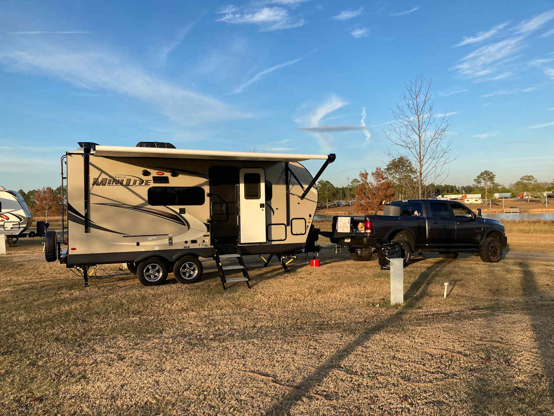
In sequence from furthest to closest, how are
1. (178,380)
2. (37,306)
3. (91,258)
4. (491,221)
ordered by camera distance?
(491,221)
(91,258)
(37,306)
(178,380)

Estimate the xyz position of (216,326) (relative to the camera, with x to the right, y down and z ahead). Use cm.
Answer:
(-92, 181, 584)

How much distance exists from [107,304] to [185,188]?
3078 millimetres

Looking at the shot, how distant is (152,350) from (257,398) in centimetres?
186

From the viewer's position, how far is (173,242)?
8711 mm

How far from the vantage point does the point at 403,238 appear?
1064 cm

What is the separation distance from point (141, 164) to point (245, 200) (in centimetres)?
253

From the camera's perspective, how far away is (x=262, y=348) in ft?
15.9

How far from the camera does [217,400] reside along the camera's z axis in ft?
11.6

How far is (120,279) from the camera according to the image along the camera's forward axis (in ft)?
31.3

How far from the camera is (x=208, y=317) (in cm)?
629

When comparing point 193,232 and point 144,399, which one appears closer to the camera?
point 144,399

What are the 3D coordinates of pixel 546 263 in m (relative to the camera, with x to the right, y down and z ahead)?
(7.90, 1.62, 11.17)

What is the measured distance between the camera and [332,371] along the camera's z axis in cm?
412

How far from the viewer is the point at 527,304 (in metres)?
6.87

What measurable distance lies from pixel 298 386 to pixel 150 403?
1.41 m

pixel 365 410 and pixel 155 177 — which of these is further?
pixel 155 177

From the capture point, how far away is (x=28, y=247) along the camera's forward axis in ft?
56.1

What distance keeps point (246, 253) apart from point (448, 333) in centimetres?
519

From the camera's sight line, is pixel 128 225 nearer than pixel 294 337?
No

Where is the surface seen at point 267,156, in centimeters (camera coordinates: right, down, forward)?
(-21, -116, 864)

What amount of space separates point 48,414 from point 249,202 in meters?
6.45

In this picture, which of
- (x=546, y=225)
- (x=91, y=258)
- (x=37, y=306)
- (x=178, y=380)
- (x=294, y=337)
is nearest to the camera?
(x=178, y=380)
